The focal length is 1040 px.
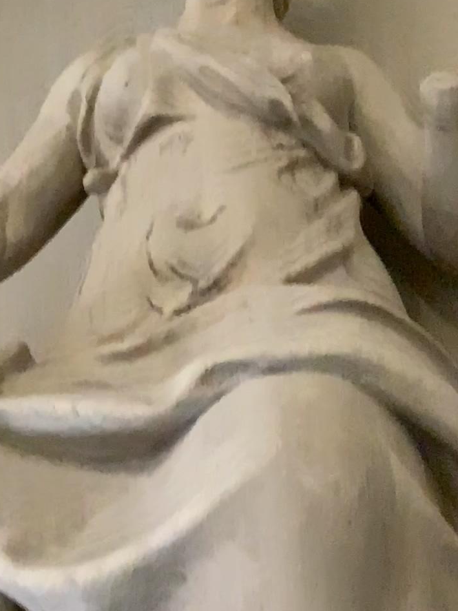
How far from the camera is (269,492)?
3.58 ft

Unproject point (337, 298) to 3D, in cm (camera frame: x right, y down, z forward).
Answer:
(17, -1, 160)

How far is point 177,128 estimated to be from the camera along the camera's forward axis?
85.9 inches

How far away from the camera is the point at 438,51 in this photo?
2892 mm

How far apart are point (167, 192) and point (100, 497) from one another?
88cm

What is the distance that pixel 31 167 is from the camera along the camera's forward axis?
7.74 feet

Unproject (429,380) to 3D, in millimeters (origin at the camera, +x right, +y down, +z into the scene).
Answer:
(257, 96, 1337)

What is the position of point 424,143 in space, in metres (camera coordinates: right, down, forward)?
(0.40, -0.33, 2.09)

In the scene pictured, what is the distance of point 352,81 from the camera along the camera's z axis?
7.81ft

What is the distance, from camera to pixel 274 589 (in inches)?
42.5

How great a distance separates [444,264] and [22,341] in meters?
1.00

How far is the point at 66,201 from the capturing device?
2.42 meters

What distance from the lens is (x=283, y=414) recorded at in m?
1.17

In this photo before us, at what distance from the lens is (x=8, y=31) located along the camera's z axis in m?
3.30
